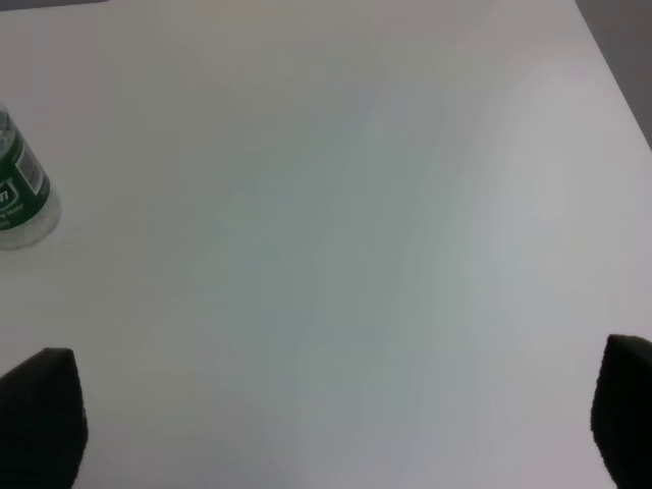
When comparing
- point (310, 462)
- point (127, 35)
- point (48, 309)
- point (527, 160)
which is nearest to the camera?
point (310, 462)

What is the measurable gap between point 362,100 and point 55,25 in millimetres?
296

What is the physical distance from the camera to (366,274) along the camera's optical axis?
0.41m

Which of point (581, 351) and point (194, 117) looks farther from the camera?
point (194, 117)

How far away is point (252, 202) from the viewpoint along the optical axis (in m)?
0.45

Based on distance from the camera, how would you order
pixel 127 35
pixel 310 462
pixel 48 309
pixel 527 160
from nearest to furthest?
pixel 310 462 → pixel 48 309 → pixel 527 160 → pixel 127 35

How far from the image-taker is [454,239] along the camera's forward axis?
1.417ft

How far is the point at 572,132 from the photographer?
0.49m

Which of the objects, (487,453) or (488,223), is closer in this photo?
(487,453)

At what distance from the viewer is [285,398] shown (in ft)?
1.19

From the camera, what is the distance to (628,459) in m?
0.11

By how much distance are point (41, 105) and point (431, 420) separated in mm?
398

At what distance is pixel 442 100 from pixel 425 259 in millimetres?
165

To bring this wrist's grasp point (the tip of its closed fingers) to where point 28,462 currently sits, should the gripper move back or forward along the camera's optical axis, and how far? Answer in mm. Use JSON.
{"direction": "back", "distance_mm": 21}

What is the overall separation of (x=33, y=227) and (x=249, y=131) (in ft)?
0.58

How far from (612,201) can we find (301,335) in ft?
0.82

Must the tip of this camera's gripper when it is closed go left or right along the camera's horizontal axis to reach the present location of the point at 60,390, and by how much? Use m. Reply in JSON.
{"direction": "left", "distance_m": 0.051}

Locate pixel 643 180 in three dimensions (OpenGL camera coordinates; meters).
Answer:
(0.239, 0.050, -0.464)

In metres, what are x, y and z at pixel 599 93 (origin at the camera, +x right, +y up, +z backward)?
(0.232, 0.130, -0.521)

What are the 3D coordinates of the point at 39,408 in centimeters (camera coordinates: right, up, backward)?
(-4.7, -2.6, -10.2)

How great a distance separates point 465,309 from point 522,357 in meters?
0.04

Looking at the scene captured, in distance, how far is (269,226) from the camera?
0.44 meters

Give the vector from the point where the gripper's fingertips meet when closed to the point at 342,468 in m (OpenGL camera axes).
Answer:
(0.006, -0.090, -0.219)

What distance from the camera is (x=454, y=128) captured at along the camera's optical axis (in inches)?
19.55

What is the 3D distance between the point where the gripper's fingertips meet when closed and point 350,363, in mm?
260

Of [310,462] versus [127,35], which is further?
[127,35]

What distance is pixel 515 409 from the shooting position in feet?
1.18
